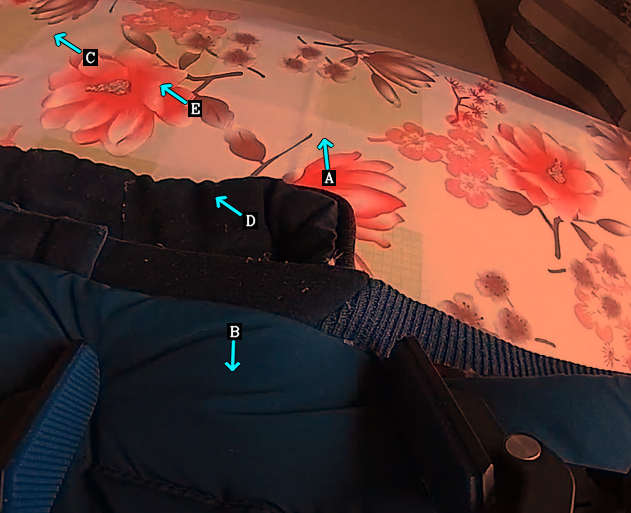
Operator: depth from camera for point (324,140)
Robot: 22.3 centimetres
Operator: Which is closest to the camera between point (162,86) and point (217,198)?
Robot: point (217,198)
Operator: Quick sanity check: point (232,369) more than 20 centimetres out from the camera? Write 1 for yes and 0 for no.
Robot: 0
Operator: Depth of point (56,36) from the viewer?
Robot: 23.3 centimetres
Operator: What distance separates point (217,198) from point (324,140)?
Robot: 7.8 centimetres
